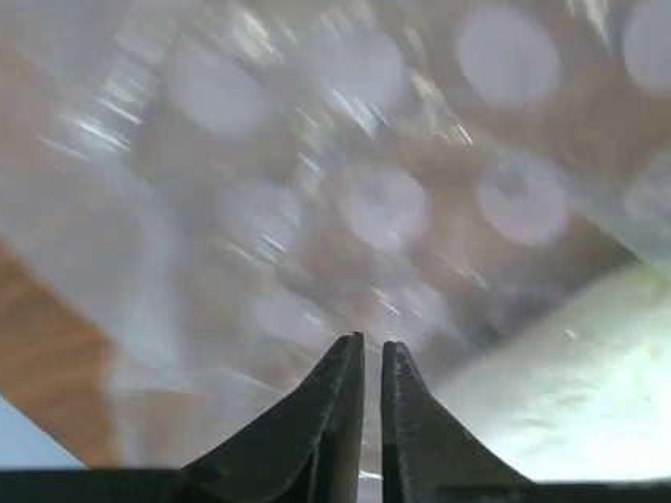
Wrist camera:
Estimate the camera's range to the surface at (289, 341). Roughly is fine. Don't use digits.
two hundred twenty-six millimetres

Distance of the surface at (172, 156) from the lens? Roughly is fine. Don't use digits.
one hundred ninety-four millimetres

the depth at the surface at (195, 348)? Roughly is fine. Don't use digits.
two hundred forty-three millimetres

